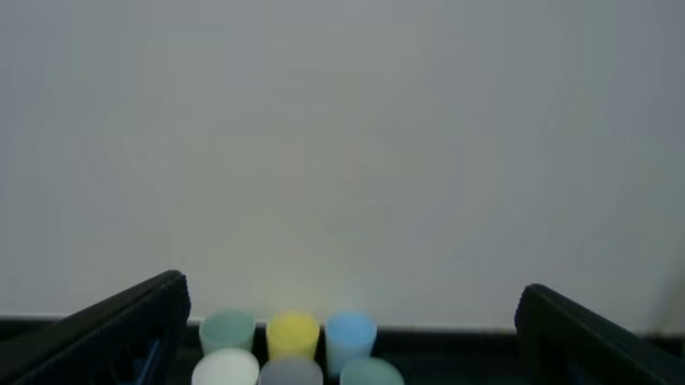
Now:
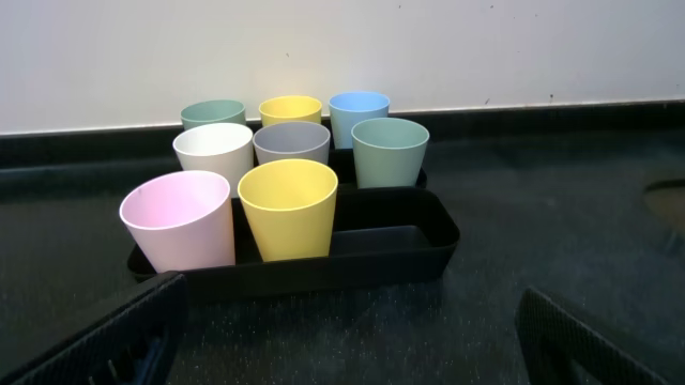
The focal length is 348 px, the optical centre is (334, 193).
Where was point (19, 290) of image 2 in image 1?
out of view
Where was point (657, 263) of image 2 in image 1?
out of view
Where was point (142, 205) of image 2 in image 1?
out of view
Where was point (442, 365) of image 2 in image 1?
out of view
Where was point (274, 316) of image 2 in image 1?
out of view
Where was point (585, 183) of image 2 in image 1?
out of view
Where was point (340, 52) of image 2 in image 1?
[339, 283]
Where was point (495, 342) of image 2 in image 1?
out of view
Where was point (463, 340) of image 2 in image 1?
out of view
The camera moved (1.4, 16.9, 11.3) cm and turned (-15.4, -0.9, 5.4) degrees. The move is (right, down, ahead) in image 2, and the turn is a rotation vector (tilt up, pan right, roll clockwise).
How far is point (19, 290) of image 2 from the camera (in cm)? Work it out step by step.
Match in image 1: out of view, so can't triangulate
Estimated depth ~ 29.5 cm
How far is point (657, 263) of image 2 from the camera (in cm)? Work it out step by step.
Match in image 1: out of view, so can't triangulate
Estimated depth ~ 30.7 cm
